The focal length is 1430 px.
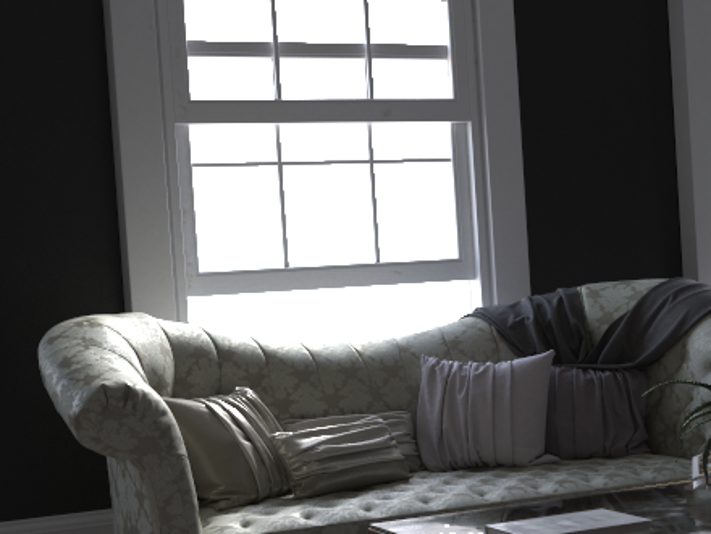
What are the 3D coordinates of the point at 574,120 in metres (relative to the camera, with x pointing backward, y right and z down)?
(-6.86, 1.05, -0.70)

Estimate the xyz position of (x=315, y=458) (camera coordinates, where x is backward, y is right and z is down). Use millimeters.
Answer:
(-5023, -138, 673)

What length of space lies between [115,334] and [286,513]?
89 cm

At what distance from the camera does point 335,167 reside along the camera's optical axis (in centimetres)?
638

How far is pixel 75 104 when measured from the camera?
6009mm

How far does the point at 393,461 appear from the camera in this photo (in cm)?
522

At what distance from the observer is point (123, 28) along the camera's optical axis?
234 inches

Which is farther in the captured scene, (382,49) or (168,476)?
(382,49)

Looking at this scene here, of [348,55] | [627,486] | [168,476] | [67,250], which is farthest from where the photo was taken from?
[348,55]

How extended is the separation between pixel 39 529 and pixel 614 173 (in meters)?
3.14

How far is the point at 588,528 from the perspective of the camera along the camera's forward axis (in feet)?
10.0

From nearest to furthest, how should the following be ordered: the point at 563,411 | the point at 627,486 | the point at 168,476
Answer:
the point at 168,476 < the point at 627,486 < the point at 563,411

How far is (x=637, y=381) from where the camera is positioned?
222 inches

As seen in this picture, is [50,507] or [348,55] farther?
[348,55]

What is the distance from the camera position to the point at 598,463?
212 inches

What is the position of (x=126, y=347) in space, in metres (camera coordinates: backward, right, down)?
(-4.97, -0.78, 0.28)

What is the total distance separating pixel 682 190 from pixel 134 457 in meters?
3.62

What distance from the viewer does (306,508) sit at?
15.6ft

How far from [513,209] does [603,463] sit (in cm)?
156

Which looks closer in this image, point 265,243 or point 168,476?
point 168,476

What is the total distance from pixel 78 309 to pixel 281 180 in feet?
3.38

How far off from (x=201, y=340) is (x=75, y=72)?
4.37 feet

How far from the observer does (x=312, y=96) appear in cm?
629
